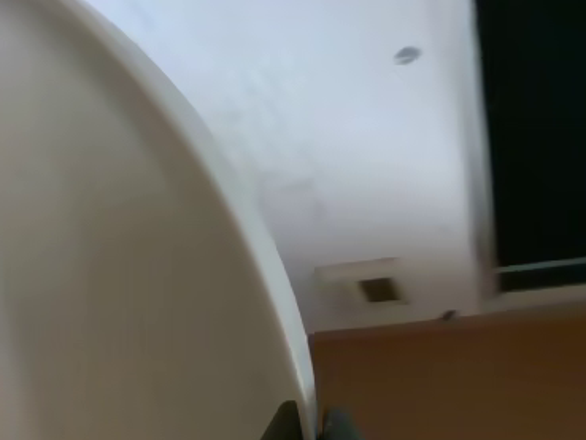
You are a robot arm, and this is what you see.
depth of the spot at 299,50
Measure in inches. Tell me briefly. Estimated at 18.2 in.
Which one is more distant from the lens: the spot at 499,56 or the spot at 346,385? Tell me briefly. The spot at 346,385 is deeper.
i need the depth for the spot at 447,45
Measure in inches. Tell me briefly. About 17.7 in from the camera.
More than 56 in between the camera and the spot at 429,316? no
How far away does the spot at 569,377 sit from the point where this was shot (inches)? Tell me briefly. 29.4 in from the camera.
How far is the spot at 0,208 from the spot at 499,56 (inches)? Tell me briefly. 17.3 in
